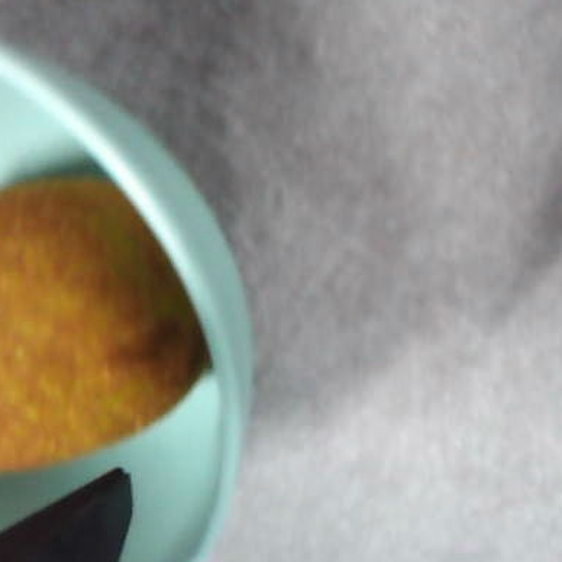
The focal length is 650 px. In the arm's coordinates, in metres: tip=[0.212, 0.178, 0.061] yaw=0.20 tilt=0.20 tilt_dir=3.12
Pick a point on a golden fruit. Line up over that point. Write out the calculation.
Golden fruit: pixel (28, 326)
Where the gripper would land: (384, 401)
Gap right in the image ≈ -0.056 m
Gap up in the image ≈ 0.031 m
Image right, in the arm's axes = (cos(yaw), sin(yaw)) = (cos(0.20), sin(0.20)) = (0.980, 0.199)
Image up, in the arm's axes = (-sin(yaw), cos(yaw)) = (-0.199, 0.980)
Move = gap right × image right + gap up × image up = -0.056 × (0.980, 0.199) + 0.031 × (-0.199, 0.980) = (-0.061, 0.019) m
New position = tip + move = (0.212, 0.178) + (-0.061, 0.019) = (0.151, 0.197) m
Length of the move = √((-0.061)² + 0.019²) = 0.064 m
Lined up to begin with (within 0.02 m)? 0.064 ≥ 0.02, so no
